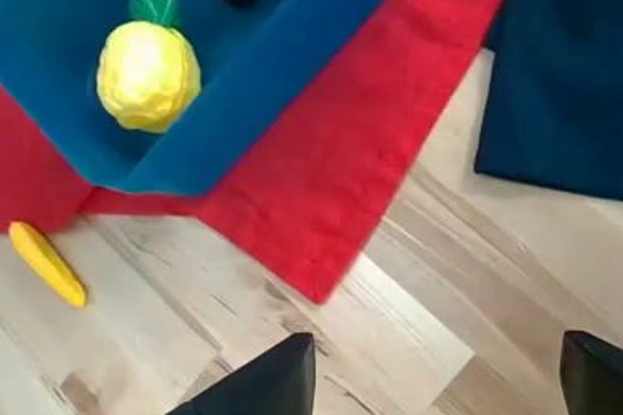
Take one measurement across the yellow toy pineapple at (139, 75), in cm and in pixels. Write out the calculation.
True span ≈ 5.1 cm
Opposite edges: (108, 110), (178, 33)
Apparent span = √((178 − 108)² + (110 − 33)²) = 104 px
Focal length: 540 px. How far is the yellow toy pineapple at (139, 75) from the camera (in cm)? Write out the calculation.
Depth = focal length × true span / apparent span = 540 × 5.1 / 104 = 26.5 cm
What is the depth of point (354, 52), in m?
0.285
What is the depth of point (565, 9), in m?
0.256
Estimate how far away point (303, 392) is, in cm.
9.4
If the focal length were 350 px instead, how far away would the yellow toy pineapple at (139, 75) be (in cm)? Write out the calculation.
Depth = focal length × true span / apparent span = 350 × 5.1 / 104 = 17.2 cm
